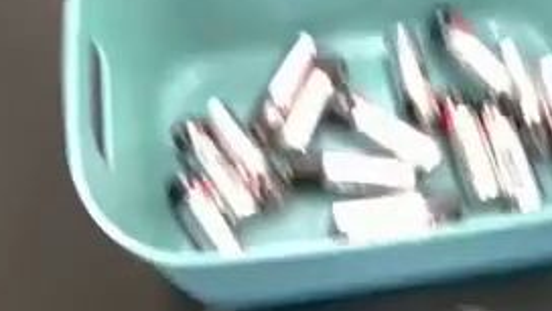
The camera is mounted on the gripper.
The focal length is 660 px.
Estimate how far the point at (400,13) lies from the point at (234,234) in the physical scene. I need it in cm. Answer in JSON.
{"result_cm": 12.7}
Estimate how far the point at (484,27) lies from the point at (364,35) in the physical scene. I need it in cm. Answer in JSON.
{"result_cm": 5.4}
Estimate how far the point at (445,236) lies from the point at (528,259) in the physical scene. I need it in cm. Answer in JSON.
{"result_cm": 7.0}
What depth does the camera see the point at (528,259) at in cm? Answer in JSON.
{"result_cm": 23.4}
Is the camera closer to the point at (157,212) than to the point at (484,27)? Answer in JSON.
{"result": true}
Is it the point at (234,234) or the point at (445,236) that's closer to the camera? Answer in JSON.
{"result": "point at (445,236)"}
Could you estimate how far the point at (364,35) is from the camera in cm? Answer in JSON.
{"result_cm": 30.5}
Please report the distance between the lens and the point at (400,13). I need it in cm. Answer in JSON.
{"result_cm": 30.3}
